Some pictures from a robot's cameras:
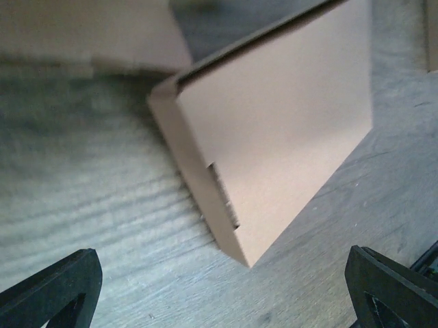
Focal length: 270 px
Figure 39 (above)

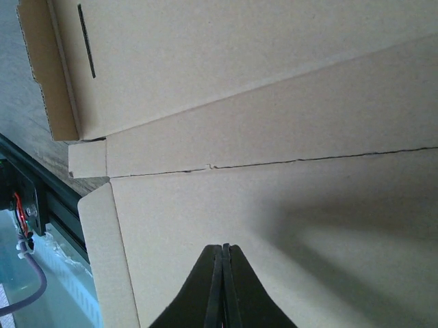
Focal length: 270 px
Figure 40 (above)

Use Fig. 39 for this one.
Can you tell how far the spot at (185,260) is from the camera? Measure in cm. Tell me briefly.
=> About 19.4cm.
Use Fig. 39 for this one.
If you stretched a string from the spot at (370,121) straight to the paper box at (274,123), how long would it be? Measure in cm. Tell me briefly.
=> Straight line: 15.7cm.
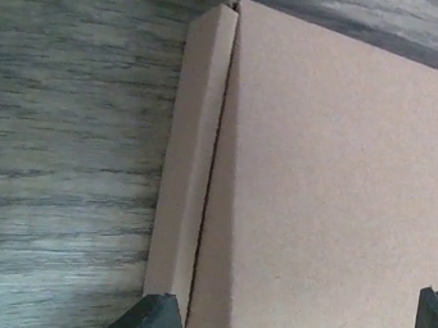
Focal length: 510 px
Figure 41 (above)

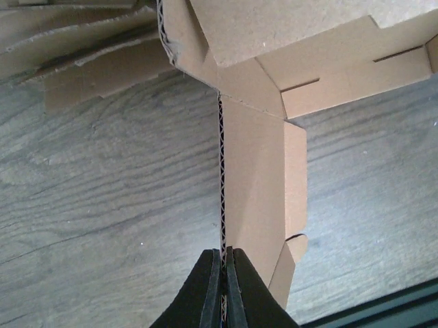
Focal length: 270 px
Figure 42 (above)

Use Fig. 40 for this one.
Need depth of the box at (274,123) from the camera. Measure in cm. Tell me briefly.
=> 10.3cm, roughly.
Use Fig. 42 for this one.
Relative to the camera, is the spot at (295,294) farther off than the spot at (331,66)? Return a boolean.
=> true
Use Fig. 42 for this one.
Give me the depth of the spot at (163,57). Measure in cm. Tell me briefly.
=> Around 25.5cm.
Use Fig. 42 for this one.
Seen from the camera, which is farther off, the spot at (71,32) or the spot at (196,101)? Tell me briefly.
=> The more distant is the spot at (196,101).
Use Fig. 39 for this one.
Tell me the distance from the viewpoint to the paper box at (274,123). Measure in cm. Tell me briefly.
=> It's about 17.0cm away.
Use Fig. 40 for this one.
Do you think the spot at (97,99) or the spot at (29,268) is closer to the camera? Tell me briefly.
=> Should be the spot at (97,99).
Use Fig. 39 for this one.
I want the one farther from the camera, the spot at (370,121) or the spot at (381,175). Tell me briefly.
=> That would be the spot at (381,175).
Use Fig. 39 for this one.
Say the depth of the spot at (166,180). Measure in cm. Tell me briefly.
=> Estimated at 18.3cm.
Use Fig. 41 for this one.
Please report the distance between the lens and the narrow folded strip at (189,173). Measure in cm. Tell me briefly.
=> That's 15.1cm.
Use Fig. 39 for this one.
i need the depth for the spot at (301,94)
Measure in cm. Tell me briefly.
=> Maybe 18.3cm.
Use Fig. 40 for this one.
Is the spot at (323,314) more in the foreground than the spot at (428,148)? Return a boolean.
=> false
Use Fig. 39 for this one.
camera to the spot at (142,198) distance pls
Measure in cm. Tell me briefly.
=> Somewhere near 17.4cm.
